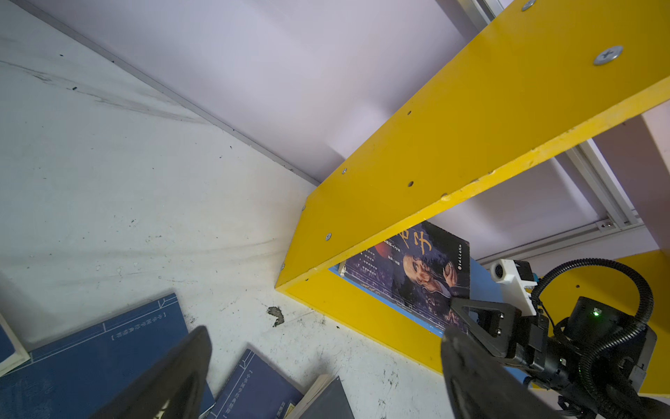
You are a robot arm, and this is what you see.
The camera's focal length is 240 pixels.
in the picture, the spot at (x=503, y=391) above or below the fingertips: below
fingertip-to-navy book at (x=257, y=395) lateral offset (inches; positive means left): 4
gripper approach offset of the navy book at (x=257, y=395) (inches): 4
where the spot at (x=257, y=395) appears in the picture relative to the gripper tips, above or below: below
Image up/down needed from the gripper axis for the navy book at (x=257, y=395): down
